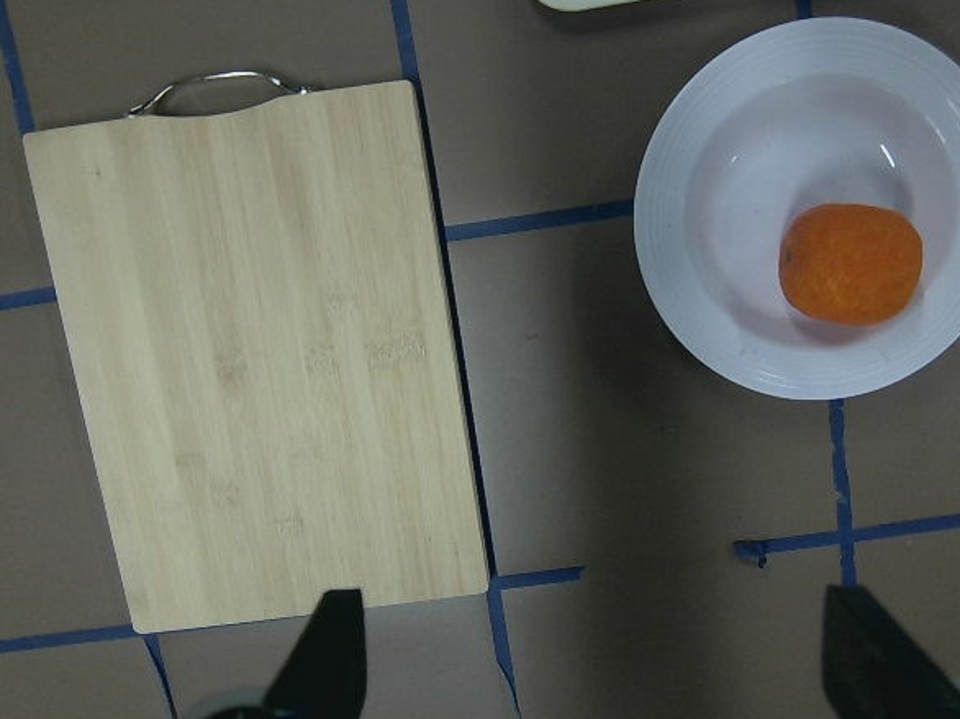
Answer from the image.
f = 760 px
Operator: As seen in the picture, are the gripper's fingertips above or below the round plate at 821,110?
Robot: below
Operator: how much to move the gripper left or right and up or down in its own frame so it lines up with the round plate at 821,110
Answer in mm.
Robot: 160 mm right / 158 mm up
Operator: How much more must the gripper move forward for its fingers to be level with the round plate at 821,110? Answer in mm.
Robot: 315 mm
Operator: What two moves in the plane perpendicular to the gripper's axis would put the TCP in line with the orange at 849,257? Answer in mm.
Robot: 160 mm right / 70 mm up
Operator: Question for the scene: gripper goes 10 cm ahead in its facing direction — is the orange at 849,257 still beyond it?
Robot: yes
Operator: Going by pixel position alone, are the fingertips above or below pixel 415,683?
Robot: above
